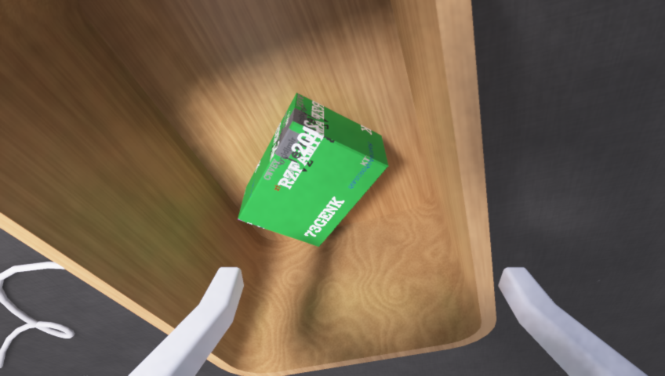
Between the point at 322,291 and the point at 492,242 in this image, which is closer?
the point at 322,291

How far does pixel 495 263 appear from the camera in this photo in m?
0.263

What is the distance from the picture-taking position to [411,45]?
0.360ft

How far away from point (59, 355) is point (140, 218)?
354 millimetres

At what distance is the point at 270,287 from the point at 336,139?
109 millimetres

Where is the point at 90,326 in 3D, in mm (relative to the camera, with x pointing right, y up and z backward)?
(-230, -132, -319)

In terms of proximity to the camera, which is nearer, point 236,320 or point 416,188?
point 236,320

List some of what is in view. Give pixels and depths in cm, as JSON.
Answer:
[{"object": "bin", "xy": [186, 139], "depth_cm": 17.7}, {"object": "box", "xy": [312, 172], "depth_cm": 15.8}]

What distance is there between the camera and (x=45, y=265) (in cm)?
24.7

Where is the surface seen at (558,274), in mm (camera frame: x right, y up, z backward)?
(185, -71, -275)

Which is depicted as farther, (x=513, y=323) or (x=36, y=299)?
(x=513, y=323)

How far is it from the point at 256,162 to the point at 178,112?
0.046 meters

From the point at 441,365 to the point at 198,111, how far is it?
0.394 meters

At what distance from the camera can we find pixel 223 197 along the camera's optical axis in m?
0.199

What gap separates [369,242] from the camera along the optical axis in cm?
20.8

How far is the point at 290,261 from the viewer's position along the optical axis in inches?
8.64

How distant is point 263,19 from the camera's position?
13.9cm

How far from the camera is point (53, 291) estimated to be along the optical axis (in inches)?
10.92
